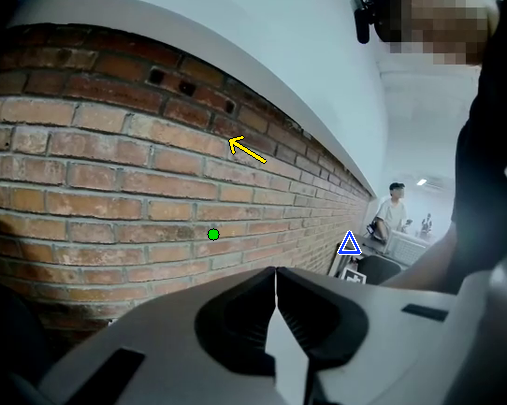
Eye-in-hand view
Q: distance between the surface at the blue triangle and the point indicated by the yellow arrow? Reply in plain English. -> Best guess: 1.668 m.
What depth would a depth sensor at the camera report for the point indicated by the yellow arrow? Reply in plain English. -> It's 0.374 m away.
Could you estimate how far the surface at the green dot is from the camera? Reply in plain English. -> About 0.416 m.
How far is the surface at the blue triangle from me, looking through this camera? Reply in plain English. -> Depth: 1.386 m.
